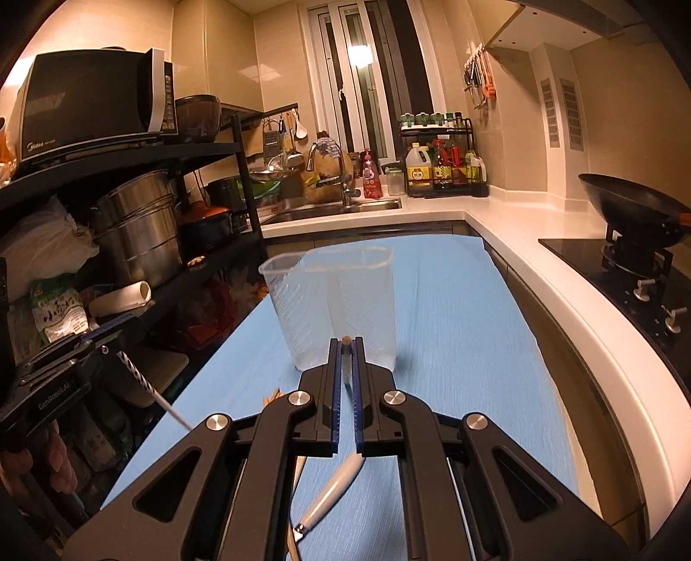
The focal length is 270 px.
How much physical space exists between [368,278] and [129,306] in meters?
0.602

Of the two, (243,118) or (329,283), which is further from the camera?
(243,118)

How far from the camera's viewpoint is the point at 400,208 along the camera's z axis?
3.646 ft

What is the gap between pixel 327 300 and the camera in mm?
293

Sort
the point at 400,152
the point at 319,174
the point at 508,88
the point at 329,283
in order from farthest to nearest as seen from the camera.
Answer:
1. the point at 400,152
2. the point at 319,174
3. the point at 508,88
4. the point at 329,283

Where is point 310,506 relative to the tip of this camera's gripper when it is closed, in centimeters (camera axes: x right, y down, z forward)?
(-3.1, 15.8, 3.9)

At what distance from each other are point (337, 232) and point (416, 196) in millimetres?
515

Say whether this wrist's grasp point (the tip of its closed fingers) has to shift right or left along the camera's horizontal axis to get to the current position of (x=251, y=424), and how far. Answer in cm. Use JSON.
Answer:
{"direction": "left", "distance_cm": 3.1}

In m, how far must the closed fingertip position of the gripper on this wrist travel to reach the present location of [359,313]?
0.165

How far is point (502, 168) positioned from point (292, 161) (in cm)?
109.5

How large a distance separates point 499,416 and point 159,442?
41.5 centimetres

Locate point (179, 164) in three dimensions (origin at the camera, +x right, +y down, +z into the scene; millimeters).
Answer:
(-550, -393, 688)

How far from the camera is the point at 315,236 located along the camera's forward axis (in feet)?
3.365

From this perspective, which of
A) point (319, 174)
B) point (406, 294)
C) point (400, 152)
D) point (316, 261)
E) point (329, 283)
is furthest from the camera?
point (400, 152)

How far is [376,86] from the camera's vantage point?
1.259 m

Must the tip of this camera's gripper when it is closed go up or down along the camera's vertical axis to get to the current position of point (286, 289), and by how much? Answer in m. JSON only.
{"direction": "up", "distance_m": 0.029}

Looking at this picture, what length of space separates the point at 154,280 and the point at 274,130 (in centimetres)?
119.3

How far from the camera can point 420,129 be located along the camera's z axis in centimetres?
114.5

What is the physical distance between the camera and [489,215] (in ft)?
2.532

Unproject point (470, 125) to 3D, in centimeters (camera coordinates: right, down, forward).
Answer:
(65.4, -82.4, 110.1)

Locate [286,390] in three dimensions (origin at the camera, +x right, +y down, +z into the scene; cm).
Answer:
(-7.7, 14.1, 31.9)

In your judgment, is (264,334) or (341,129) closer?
(264,334)

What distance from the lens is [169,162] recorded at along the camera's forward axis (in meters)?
0.583

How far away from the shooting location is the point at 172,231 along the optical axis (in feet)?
2.121

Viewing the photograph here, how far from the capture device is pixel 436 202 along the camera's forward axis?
109.3 centimetres

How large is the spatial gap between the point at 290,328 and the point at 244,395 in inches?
4.59

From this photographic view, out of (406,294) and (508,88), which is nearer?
(406,294)
